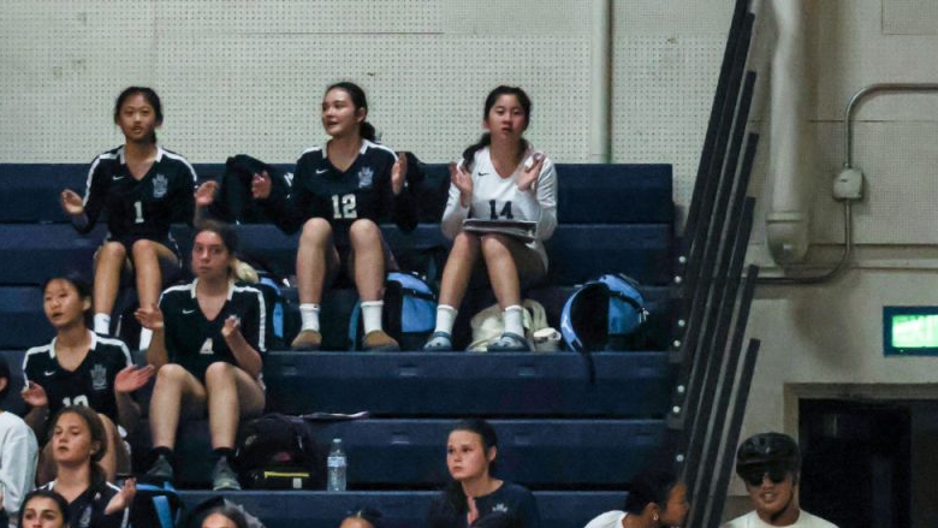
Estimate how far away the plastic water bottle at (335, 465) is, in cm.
2062.5
